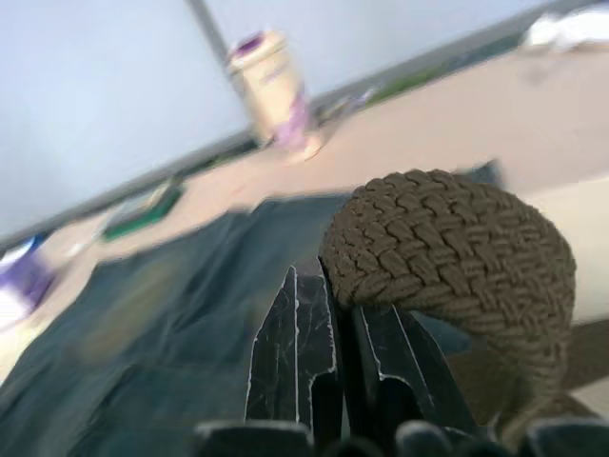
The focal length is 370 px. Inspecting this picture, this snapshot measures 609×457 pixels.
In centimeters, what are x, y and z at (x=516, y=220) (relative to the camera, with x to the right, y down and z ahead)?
(4.1, -0.1, 7.1)

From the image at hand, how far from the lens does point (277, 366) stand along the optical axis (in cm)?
6.2

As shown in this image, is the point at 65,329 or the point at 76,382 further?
the point at 65,329

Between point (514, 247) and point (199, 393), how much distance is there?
249 millimetres

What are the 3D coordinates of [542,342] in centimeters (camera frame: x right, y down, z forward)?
(4.3, 2.1, 6.6)

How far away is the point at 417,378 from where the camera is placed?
60 millimetres

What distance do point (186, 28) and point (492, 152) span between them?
0.640 meters

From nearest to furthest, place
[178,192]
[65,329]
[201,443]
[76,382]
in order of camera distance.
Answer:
[201,443], [76,382], [65,329], [178,192]

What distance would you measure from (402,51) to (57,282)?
0.712 metres

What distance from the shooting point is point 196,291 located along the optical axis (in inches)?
14.47

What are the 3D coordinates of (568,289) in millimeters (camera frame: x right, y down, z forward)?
(50, 12, 70)

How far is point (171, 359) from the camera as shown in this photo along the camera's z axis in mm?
305

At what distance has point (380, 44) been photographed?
0.655 m

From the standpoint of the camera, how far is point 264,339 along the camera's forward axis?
0.067 meters

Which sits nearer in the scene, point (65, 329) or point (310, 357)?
point (310, 357)

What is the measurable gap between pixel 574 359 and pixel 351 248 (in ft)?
0.523

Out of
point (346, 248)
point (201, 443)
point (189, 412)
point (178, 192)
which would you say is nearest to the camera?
point (201, 443)

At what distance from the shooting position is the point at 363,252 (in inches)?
2.89

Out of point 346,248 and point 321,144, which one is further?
point 321,144

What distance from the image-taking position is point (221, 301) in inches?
13.22

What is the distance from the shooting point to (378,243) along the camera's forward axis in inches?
2.85

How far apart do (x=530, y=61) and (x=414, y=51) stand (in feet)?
0.758
